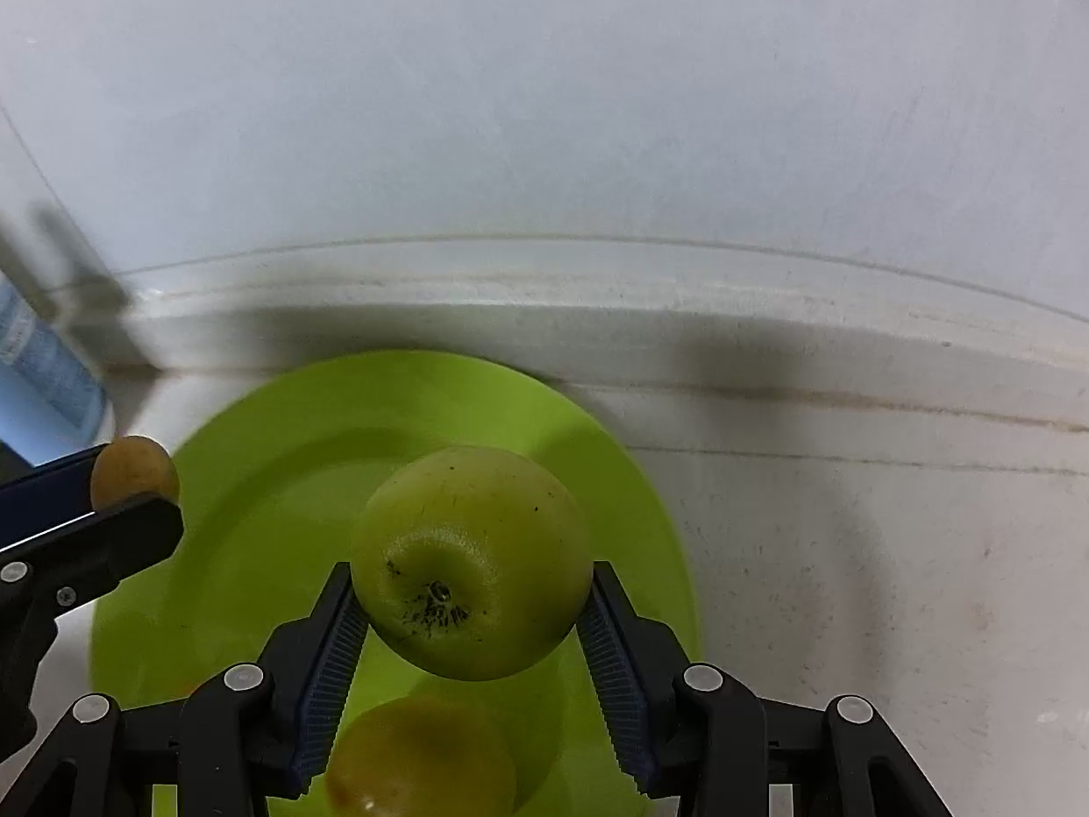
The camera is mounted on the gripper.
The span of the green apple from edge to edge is 1.8 inches.
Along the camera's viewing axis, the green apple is 3.6 inches out.
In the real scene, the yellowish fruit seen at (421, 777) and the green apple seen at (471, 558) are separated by 2.3 inches, point to point.
